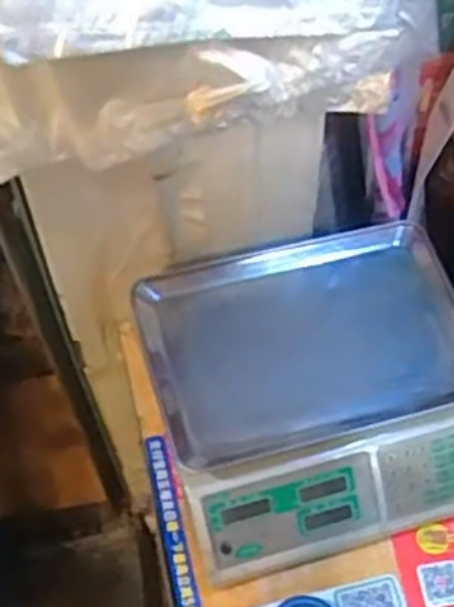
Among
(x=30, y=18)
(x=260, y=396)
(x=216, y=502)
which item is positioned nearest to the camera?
(x=30, y=18)

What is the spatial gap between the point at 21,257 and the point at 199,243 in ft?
0.64

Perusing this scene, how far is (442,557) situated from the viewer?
0.94 meters

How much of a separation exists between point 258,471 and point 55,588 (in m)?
0.75

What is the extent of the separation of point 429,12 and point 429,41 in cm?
3.3

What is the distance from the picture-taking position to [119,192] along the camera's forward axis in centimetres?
94.0

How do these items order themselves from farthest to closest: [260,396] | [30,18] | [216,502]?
[260,396]
[216,502]
[30,18]

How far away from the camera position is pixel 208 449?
105.6 cm

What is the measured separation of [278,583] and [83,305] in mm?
395

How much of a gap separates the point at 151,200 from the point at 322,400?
0.987ft

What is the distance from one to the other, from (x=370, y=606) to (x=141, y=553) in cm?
72.0

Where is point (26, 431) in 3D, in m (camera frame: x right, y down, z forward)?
(-0.352, 0.227, 1.623)

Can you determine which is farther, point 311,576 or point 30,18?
point 311,576

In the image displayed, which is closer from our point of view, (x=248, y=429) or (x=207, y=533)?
(x=207, y=533)

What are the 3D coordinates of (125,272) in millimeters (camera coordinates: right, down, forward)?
(-113, -33, 1052)

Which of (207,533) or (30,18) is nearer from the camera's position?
(30,18)

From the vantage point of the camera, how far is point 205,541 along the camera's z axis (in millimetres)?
906

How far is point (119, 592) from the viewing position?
1.52 meters

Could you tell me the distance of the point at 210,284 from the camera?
0.98m

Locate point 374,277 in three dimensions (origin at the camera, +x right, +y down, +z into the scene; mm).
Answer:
(165, -29, 1005)

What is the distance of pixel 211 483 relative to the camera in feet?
2.92

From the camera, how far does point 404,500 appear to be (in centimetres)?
94.4

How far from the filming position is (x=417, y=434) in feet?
3.01
